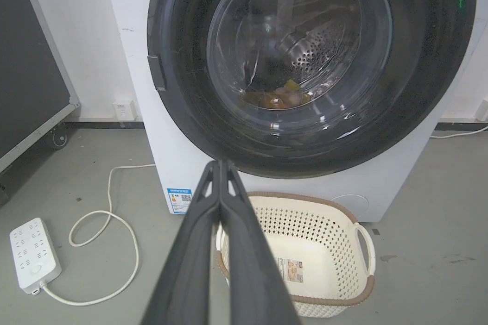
From where the picture was taken, the power strip seen at 38,267 is about 23 inches away.
The photo places the white washing machine at a depth of 18 inches.
A grasp on the power strip seen at 38,267 requires a jaw opening of about 4 inches.
